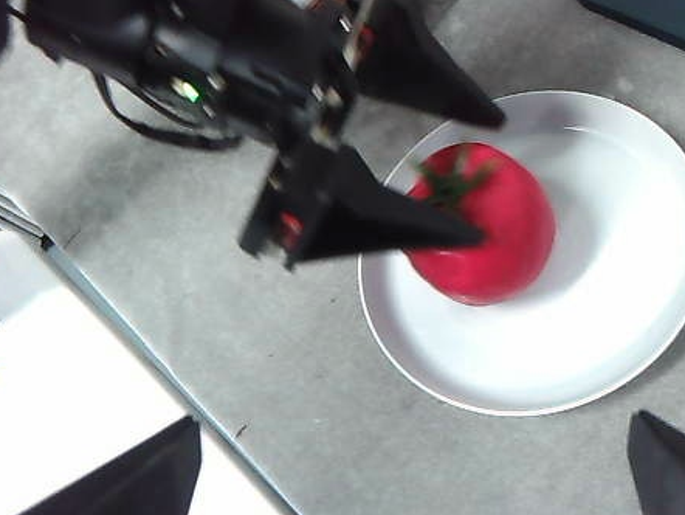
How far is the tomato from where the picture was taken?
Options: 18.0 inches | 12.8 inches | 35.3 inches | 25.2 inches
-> 12.8 inches
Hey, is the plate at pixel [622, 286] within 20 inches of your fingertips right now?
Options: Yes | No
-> Yes
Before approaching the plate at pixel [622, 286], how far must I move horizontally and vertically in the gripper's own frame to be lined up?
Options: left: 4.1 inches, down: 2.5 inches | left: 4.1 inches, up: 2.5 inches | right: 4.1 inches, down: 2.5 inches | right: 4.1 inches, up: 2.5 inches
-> right: 4.1 inches, down: 2.5 inches
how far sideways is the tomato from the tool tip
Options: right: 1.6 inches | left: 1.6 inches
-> right: 1.6 inches
